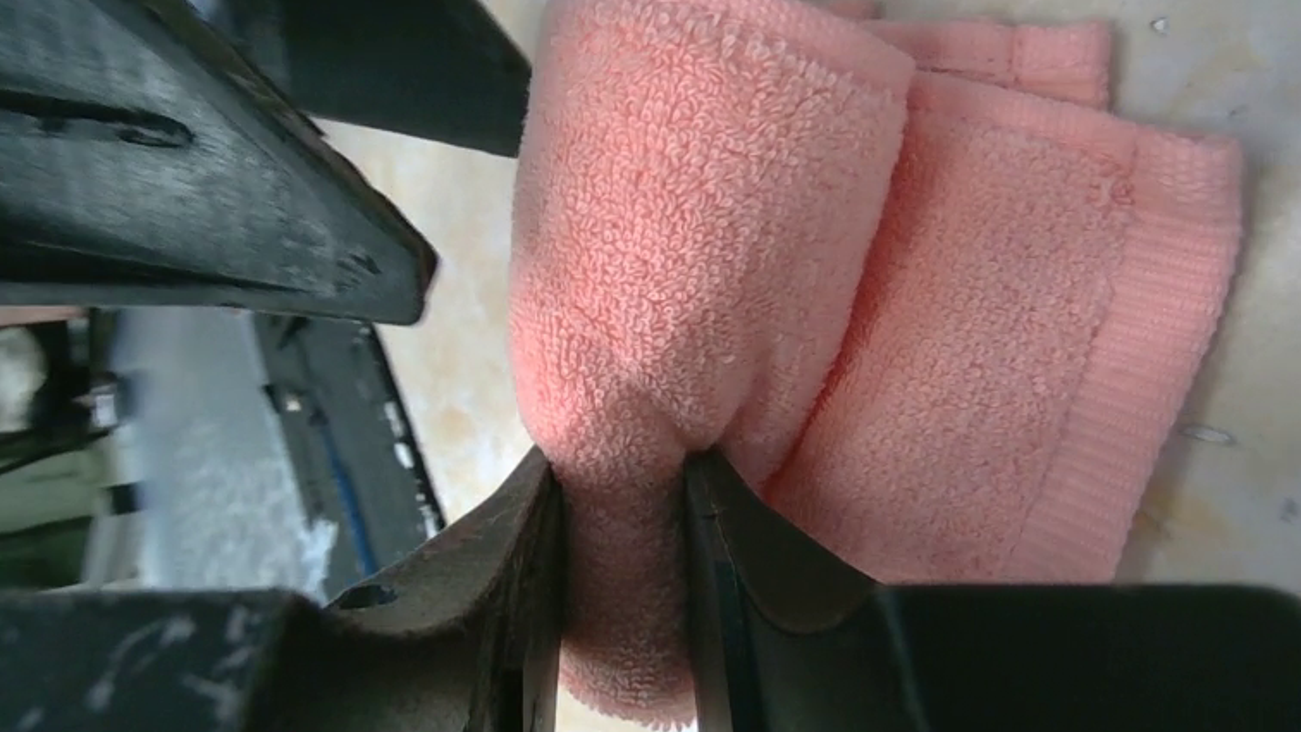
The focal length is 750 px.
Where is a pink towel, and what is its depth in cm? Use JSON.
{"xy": [875, 266], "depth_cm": 12.4}
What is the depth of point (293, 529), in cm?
37.7
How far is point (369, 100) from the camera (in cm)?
17.1
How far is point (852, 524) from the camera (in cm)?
12.8
